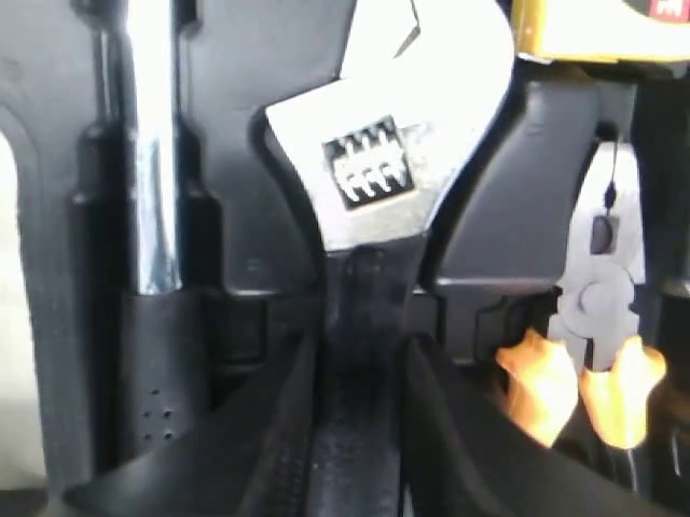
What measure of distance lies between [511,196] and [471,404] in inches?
1.78

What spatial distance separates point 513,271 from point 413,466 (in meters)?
0.045

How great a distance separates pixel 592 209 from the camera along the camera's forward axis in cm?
11.6

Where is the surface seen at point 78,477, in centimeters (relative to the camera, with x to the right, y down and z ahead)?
(-5.5, 5.0, 11.1)

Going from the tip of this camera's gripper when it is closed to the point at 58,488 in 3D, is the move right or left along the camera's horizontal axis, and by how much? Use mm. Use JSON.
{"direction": "left", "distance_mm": 61}

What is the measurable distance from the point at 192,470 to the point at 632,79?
116 millimetres

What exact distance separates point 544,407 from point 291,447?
63 mm

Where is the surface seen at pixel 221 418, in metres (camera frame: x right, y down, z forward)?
(-0.018, 0.027, 0.079)

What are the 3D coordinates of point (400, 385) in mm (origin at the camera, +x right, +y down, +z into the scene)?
(12, 30, 108)

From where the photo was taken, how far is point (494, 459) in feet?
0.227

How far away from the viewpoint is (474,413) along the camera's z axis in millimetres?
83

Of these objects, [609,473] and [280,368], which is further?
[609,473]

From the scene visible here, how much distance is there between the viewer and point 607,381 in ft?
0.413

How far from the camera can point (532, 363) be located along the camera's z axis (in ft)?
0.398

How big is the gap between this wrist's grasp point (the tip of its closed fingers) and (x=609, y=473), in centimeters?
7.4

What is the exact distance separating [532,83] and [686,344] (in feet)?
0.243

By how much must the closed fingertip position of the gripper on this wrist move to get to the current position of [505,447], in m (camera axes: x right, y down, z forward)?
(0.020, -0.005, -0.047)

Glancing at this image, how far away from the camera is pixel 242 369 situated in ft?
0.379

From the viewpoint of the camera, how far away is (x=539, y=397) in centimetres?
12.0

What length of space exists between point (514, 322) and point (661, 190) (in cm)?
4.4

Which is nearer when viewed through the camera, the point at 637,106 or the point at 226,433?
the point at 226,433

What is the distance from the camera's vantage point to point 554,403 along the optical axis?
120 millimetres

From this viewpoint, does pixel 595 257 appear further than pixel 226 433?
Yes

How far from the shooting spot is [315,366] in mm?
111
